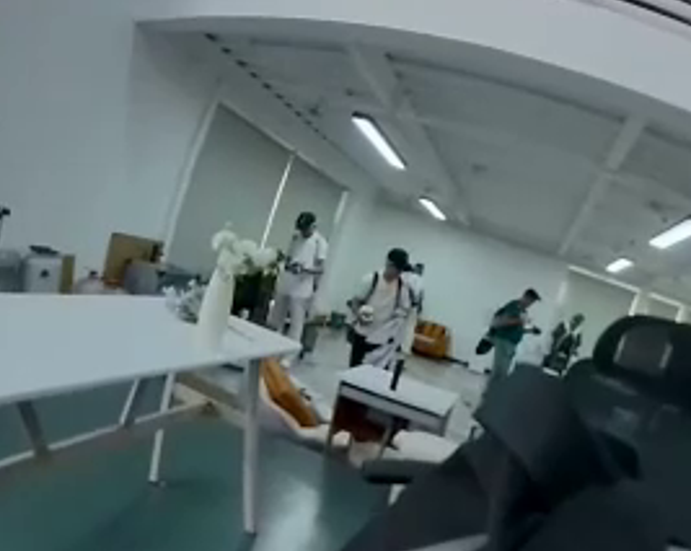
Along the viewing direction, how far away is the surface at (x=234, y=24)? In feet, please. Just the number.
9.0
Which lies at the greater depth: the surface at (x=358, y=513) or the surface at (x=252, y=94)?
surface at (x=252, y=94)
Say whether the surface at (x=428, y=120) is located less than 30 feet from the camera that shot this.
yes
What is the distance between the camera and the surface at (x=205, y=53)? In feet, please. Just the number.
12.7
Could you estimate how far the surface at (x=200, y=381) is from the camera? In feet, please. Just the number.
11.3
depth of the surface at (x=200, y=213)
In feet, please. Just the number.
15.2
